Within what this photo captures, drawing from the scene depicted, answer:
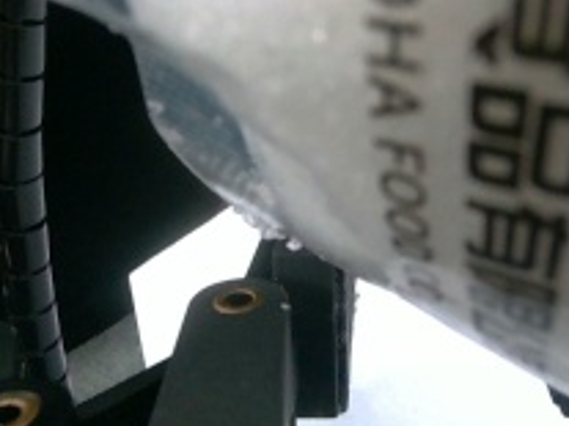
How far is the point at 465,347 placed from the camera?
0.244m

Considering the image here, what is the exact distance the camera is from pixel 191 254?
1.288 feet

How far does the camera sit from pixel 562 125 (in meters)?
0.040

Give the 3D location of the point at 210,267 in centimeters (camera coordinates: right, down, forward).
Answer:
(-4.2, 3.2, 37.1)

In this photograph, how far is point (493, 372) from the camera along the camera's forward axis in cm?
23.0

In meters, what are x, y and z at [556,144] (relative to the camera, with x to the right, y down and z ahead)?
(0.020, -0.005, 0.041)

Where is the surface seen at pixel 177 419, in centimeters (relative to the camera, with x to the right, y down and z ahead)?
(-1.1, 2.2, 6.7)

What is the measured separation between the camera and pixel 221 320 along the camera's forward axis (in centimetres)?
8.2

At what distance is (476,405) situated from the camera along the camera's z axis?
22.5cm

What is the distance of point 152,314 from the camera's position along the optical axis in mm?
371

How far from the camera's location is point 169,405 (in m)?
0.069

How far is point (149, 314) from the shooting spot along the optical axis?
0.373 m
